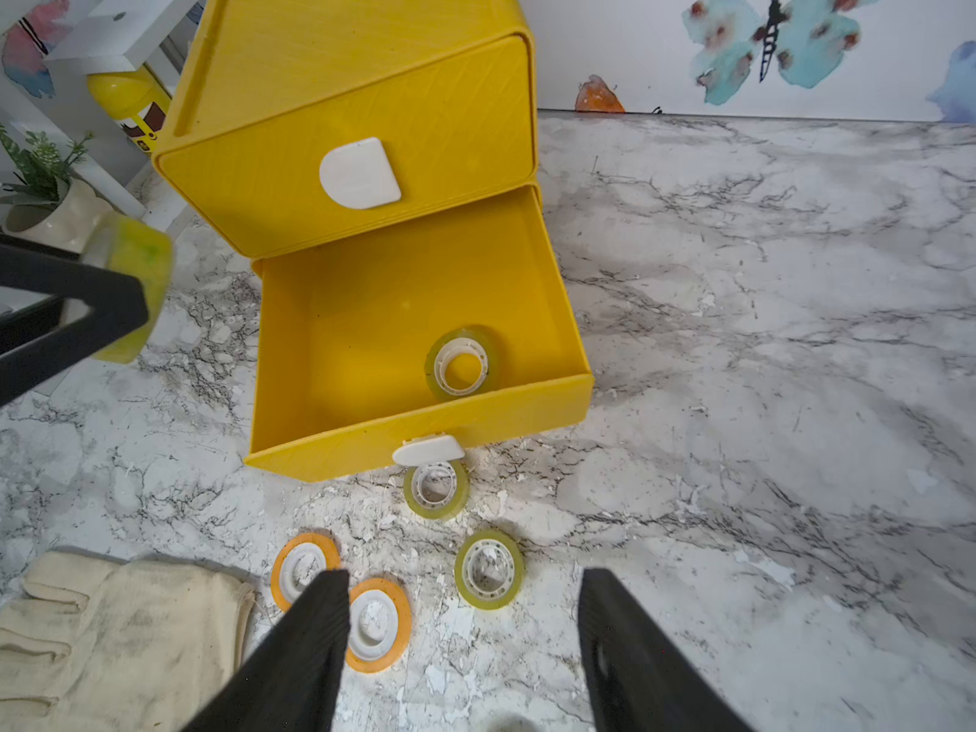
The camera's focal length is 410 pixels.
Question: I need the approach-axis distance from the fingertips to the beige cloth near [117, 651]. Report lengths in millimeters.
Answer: 126 millimeters.

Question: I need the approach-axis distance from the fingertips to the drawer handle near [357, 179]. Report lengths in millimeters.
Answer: 163 millimeters.

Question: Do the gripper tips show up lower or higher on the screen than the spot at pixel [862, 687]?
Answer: Higher.

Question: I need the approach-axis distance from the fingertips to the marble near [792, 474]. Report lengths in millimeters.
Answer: 154 millimeters.

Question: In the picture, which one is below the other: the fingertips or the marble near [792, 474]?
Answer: The fingertips.

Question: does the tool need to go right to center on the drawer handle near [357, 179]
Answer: No.

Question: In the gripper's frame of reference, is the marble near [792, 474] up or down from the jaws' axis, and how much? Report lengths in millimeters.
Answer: Down 97 millimeters.

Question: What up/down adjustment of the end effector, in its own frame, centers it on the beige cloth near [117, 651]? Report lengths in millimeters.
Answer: Down 241 millimeters.

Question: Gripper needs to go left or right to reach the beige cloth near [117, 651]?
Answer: Left.

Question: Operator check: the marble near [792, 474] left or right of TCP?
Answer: Right.

